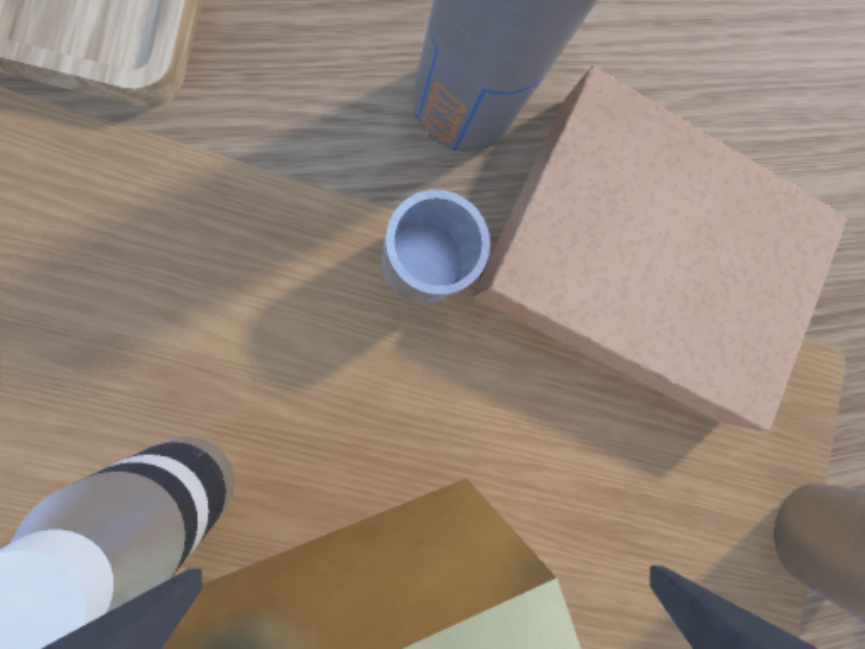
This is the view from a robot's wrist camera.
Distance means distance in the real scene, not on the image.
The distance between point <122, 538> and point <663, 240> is 23.8 cm.
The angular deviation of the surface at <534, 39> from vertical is 0 degrees.
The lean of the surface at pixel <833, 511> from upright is 6 degrees.
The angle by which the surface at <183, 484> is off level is 90 degrees.
